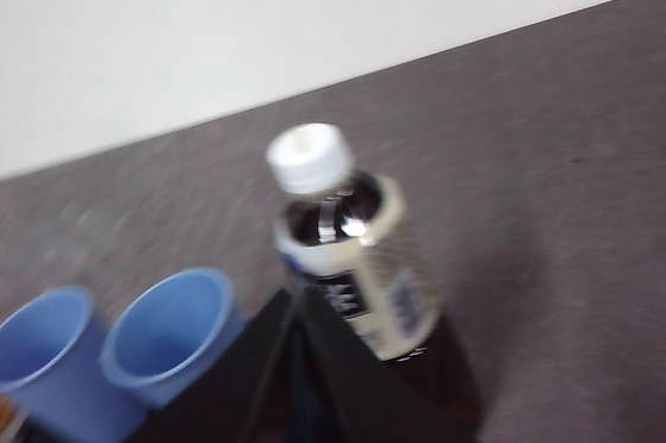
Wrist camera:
To line up with the gripper, the bottle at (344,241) must be moved to the left in this image.
camera-frame move from the white cap at (310,157) to the bottle at (344,241): 1.5 centimeters to the right, 3.6 centimeters down and 0.3 centimeters forward
